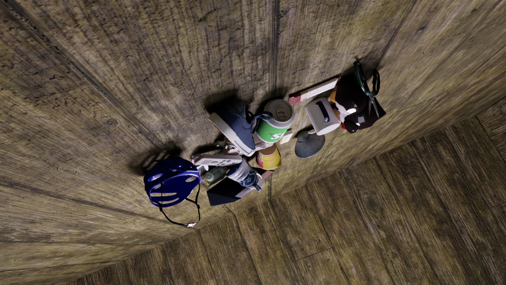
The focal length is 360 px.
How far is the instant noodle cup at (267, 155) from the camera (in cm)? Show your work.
Edge pixels: (257, 163), (280, 154)
Real size ≈ 9.4 cm
Size in pixels = √((280 - 257)² + (163 - 154)²) = 25 px
Depth = focal length · real size / size in pixels = 360 · 9.4 / 25 = 135.4 cm
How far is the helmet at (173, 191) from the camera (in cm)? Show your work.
Edge pixels: (177, 156), (177, 224)
Real size ≈ 20.6 cm
Size in pixels = 224 - 156 = 68 px
Depth = focal length · real size / size in pixels = 360 · 20.6 / 68 = 109.1 cm
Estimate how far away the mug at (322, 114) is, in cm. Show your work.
Edge pixels: (314, 100), (330, 132)
Real size ≈ 11.3 cm
Size in pixels = √((330 - 314)² + (132 - 100)²) = 36 px
Depth = focal length · real size / size in pixels = 360 · 11.3 / 36 = 113.0 cm
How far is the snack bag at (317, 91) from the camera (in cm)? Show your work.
Edge pixels: (288, 100), (339, 80)
Real size ≈ 15.9 cm
Size in pixels = √((339 - 288)² + (100 - 80)²) = 55 px
Depth = focal length · real size / size in pixels = 360 · 15.9 / 55 = 104.1 cm
